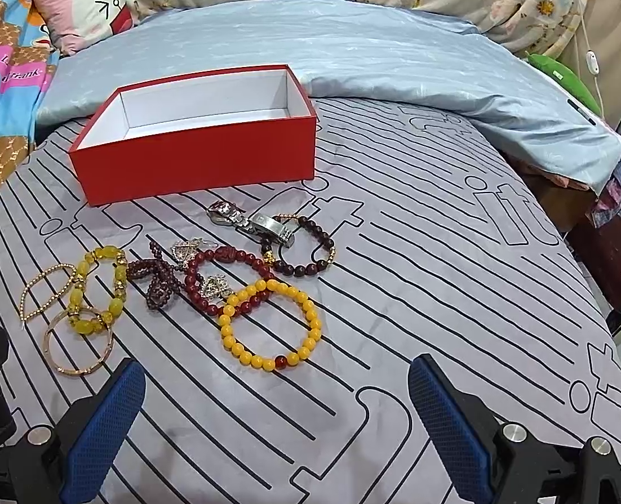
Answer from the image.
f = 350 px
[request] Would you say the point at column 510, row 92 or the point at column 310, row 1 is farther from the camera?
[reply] point at column 310, row 1
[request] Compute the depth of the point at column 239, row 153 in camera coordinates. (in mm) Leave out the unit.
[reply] 294
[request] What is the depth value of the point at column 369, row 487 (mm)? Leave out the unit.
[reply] 152
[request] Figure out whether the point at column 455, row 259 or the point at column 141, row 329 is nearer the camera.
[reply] point at column 141, row 329
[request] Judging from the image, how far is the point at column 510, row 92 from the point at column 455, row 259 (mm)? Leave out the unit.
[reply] 517
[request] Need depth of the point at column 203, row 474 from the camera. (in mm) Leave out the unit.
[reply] 150
